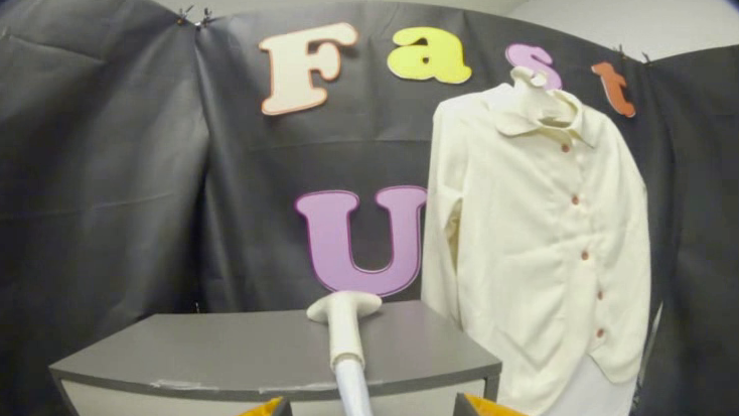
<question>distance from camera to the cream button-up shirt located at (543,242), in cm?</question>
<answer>Maybe 50.0 centimetres.</answer>
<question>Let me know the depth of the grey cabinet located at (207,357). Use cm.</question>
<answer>Approximately 35.1 centimetres.</answer>
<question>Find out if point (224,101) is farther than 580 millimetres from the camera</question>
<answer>yes</answer>
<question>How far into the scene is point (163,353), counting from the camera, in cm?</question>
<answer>35.9 centimetres or so.</answer>
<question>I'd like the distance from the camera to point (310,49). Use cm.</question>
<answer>It's 84.1 centimetres away.</answer>
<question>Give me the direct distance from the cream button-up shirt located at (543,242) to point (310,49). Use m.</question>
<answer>It comes to 0.819 metres.</answer>
